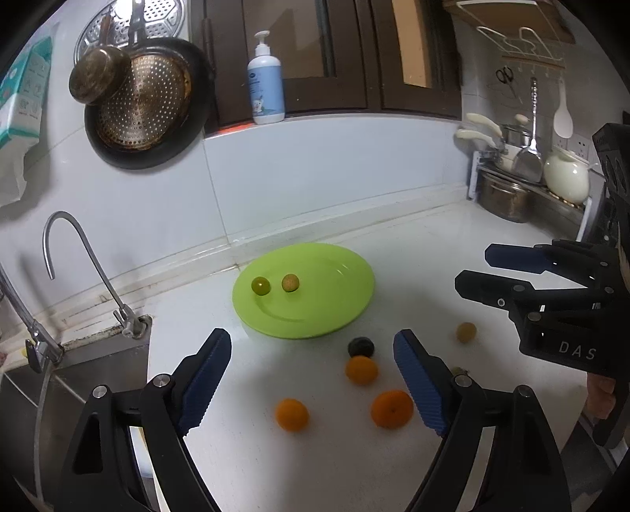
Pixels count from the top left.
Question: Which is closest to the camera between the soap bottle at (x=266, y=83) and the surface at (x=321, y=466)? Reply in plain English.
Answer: Going with the surface at (x=321, y=466).

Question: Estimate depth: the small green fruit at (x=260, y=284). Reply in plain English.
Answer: Depth: 37 cm.

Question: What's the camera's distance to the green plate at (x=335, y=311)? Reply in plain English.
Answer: The green plate at (x=335, y=311) sits about 33 cm away.

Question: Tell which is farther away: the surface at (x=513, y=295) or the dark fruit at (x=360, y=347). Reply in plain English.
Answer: The farther one is the dark fruit at (x=360, y=347).

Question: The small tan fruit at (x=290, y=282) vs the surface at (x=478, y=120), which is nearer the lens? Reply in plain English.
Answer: Going with the small tan fruit at (x=290, y=282).

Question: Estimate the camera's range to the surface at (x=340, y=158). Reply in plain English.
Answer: About 45 cm.

